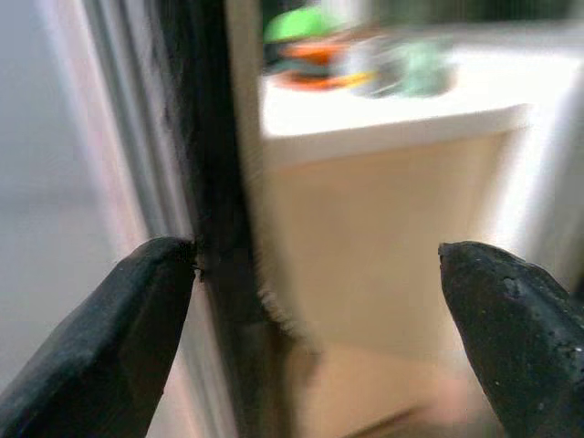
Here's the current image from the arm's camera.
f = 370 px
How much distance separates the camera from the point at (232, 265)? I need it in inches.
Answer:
The point at (232, 265) sits about 3.8 in away.
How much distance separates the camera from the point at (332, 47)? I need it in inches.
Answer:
The point at (332, 47) sits about 31.1 in away.
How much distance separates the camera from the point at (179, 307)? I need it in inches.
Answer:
The point at (179, 307) sits about 3.3 in away.
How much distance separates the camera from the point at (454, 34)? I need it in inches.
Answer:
The point at (454, 34) sits about 32.4 in away.
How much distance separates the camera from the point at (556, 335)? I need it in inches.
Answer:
The point at (556, 335) sits about 2.4 in away.
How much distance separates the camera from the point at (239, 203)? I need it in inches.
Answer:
The point at (239, 203) sits about 3.5 in away.
